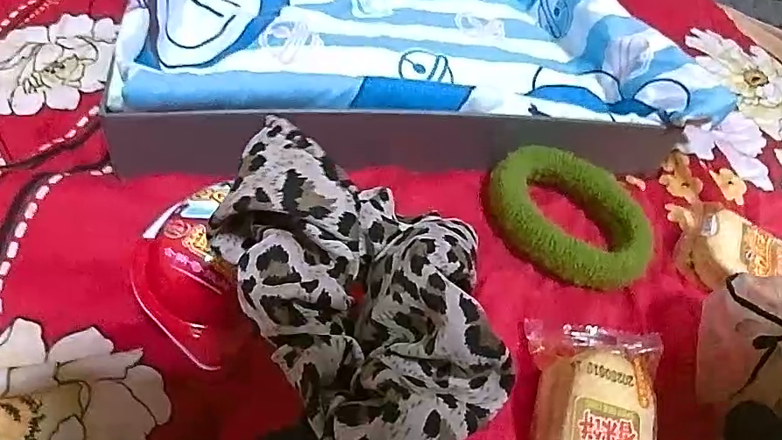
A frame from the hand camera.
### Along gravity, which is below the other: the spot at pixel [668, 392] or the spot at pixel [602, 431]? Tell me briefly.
The one that's lower is the spot at pixel [668, 392].

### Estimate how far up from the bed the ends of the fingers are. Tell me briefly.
To bring its tips level with the bed, the hand must descend 0.041 metres.

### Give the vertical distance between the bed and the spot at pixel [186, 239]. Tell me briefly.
The spot at pixel [186, 239] is 0.022 metres above the bed.

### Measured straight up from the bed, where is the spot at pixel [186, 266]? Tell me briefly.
The spot at pixel [186, 266] is 0.018 metres above the bed.

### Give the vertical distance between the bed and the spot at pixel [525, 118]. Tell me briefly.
Relative to the bed, the height of the spot at pixel [525, 118] is 0.022 metres.

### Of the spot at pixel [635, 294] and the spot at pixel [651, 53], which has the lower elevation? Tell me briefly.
The one that's lower is the spot at pixel [635, 294].

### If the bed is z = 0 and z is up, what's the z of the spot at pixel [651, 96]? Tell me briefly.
Relative to the bed, the height of the spot at pixel [651, 96] is 0.025 metres.

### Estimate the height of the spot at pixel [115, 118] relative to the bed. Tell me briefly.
Relative to the bed, the height of the spot at pixel [115, 118] is 0.023 metres.

